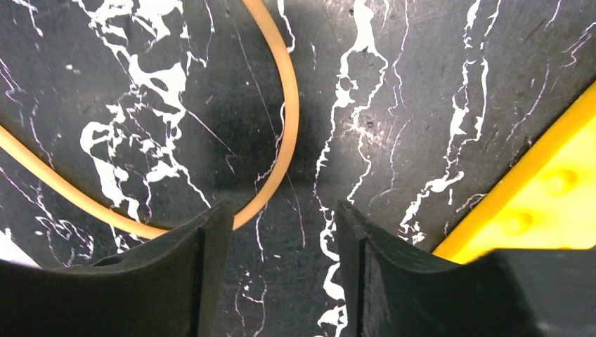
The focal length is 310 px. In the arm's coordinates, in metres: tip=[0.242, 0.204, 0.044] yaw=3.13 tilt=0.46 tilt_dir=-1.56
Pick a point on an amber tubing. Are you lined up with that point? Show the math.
Amber tubing: pixel (15, 149)
Where the gripper would land: (284, 181)
Offset right in the image ~ -0.143 m
Offset up in the image ~ 0.023 m
Image right, in the arm's axes = (cos(yaw), sin(yaw)) = (cos(3.13), sin(3.13)) = (-1.000, 0.012)
Image up, in the arm's axes = (-sin(yaw), cos(yaw)) = (-0.012, -1.000)
Move = offset right * image right + offset up * image up = -0.143 * (-1.000, 0.012) + 0.023 * (-0.012, -1.000) = (0.143, -0.025) m
Goal = tip + move = (0.242, 0.204) + (0.143, -0.025) = (0.385, 0.179) m
Distance to move = sqrt(0.143**2 + (-0.025)**2) = 0.145 m
Lined up (within 0.02 m)? 0.145 >= 0.02, so no
